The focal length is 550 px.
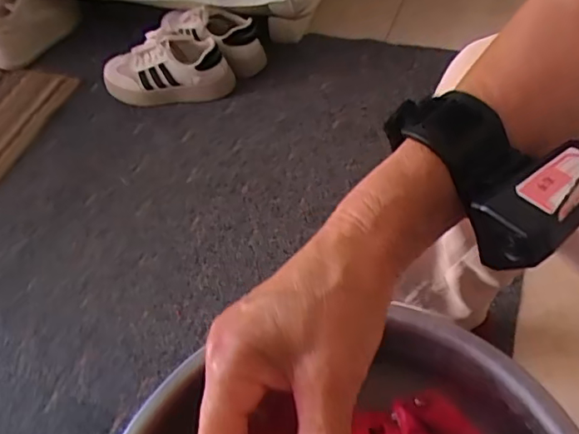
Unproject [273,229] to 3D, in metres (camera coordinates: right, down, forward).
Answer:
(-0.026, 0.019, 0.887)

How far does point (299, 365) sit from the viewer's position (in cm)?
22.2

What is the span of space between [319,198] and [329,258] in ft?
2.261

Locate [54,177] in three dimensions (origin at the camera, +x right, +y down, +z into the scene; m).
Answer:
(-0.424, -0.071, 1.000)

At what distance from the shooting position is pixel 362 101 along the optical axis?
1.067 metres

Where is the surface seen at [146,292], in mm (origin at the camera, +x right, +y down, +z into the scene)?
(-215, 113, 834)

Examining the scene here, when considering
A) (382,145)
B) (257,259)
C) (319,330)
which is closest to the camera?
(319,330)

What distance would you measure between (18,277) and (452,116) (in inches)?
32.18

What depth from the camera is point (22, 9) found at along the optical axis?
1238 millimetres

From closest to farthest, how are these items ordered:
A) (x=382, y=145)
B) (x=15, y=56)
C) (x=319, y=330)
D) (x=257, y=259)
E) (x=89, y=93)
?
1. (x=319, y=330)
2. (x=257, y=259)
3. (x=382, y=145)
4. (x=89, y=93)
5. (x=15, y=56)

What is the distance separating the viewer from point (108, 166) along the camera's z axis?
1012 millimetres

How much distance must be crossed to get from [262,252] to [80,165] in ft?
1.321

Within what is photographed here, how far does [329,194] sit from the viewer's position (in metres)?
0.919

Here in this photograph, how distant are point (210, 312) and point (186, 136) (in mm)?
371

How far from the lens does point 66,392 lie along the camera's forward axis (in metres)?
0.752

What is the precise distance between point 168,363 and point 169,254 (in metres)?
0.190

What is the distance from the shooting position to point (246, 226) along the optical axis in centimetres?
90.2

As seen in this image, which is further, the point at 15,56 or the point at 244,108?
the point at 15,56

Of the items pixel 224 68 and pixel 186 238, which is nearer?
pixel 186 238

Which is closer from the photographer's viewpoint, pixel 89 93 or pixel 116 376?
pixel 116 376

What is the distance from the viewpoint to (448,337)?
1.460ft

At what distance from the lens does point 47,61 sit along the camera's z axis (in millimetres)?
1369

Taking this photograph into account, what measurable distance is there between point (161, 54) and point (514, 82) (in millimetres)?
881
